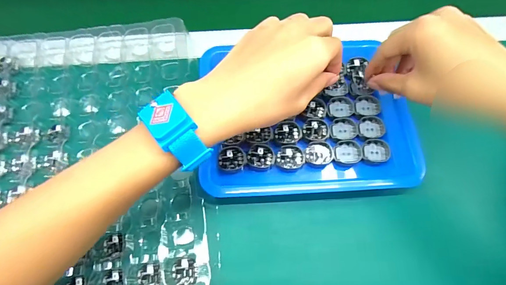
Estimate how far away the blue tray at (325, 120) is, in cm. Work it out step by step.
Edges: (198, 168), (423, 153)
Physical span ≈ 24.3 cm
Apparent span = √((423 - 198)² + (168 - 153)²) = 225 px
Focal length ≈ 300 px
Distance from the camera = focal length · physical span / apparent span = 300 · 24.3 / 225 = 32.4 cm
